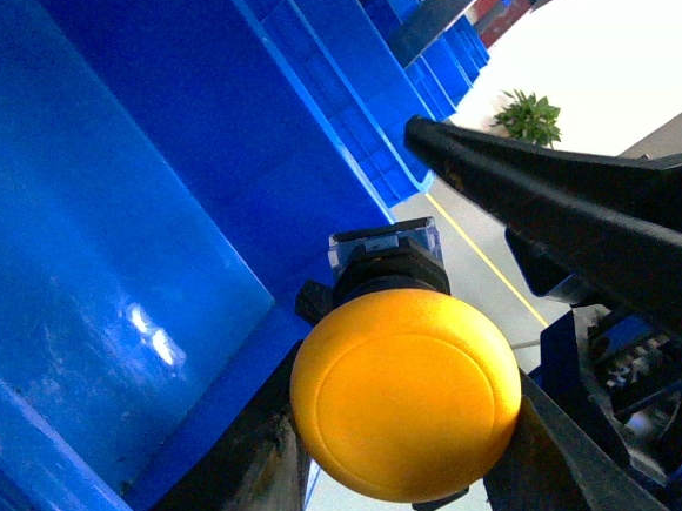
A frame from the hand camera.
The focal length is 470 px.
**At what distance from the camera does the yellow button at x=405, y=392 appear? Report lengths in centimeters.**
approximately 7.3 centimeters

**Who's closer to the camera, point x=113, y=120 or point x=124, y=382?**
point x=124, y=382

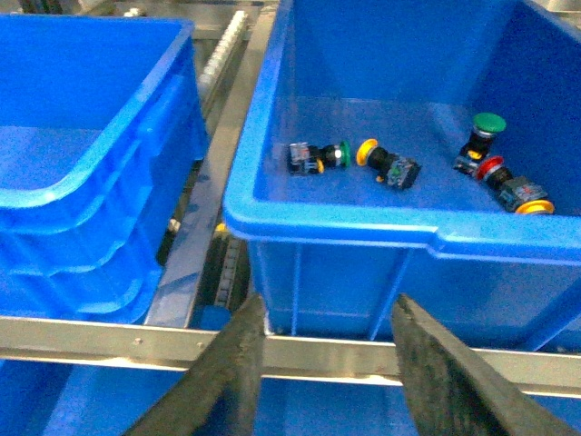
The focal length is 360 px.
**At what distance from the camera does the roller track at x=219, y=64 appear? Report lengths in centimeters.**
approximately 67.1 centimeters

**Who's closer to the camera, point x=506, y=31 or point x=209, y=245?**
point x=209, y=245

